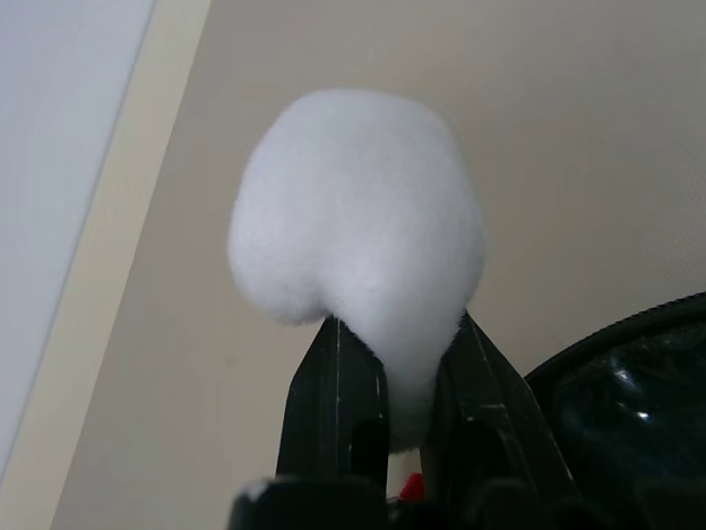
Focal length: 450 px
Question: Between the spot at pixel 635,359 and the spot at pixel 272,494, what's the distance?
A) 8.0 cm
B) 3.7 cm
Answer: A) 8.0 cm

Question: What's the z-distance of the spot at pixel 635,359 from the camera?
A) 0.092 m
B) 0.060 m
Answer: A) 0.092 m

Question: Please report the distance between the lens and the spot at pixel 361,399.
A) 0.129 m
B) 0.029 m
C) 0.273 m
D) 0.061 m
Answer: D) 0.061 m

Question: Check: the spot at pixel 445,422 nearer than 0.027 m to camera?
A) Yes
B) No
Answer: B) No

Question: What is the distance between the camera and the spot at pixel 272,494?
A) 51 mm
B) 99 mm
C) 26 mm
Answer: A) 51 mm

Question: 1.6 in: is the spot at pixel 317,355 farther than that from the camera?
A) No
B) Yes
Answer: B) Yes

